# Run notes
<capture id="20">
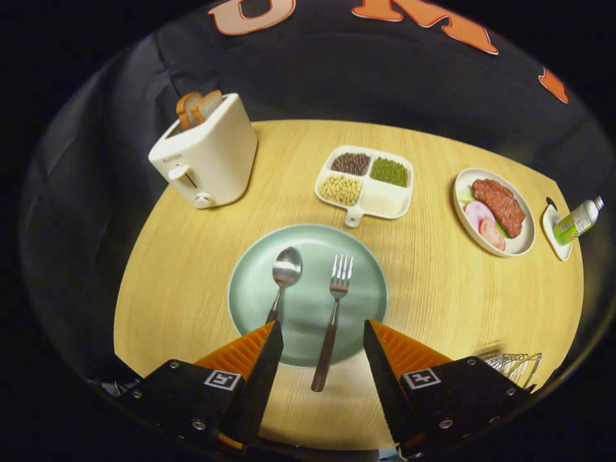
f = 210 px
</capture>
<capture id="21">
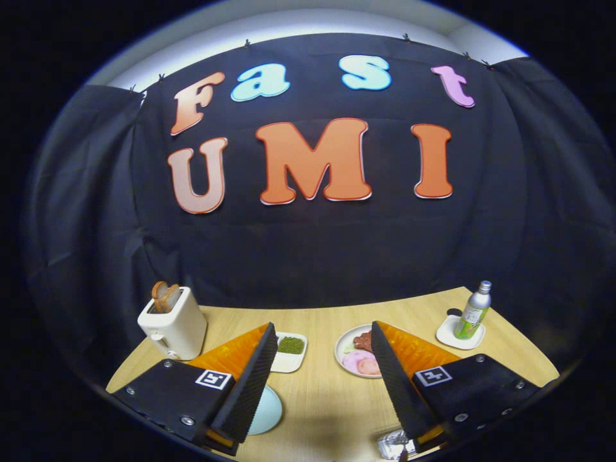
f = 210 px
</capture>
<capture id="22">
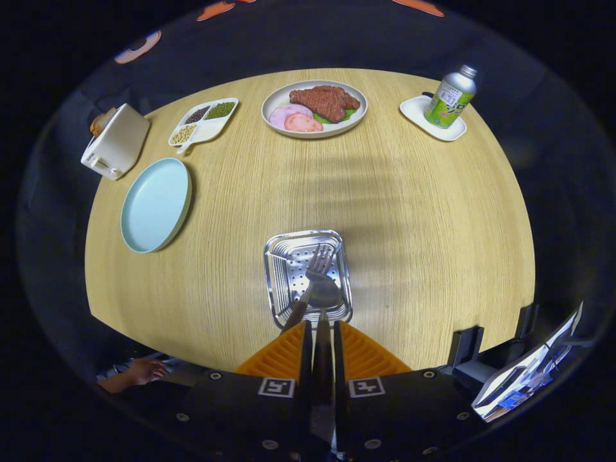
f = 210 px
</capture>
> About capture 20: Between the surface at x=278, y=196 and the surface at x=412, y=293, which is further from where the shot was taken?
It would be the surface at x=278, y=196.
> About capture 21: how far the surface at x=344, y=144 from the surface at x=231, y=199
Best guess: 45.5cm.
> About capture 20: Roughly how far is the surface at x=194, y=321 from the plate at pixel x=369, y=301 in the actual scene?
They're about 28.0cm apart.
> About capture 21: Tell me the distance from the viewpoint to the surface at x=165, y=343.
Its depth is about 36.8cm.
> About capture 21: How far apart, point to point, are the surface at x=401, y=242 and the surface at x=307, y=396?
It comes to 63.0cm.
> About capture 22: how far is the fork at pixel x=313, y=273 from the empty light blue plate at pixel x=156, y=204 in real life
35.5cm or so.
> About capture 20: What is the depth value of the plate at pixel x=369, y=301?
Around 25.3cm.
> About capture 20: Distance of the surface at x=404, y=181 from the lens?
Its depth is about 34.7cm.
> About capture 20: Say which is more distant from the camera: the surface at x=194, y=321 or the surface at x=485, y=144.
The surface at x=485, y=144 is farther.
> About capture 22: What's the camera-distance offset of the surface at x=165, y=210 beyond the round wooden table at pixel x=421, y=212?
About 5.1cm further away.
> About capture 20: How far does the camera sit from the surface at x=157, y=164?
Approximately 24.5cm.
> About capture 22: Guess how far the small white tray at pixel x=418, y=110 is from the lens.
Depth: 33.3cm.
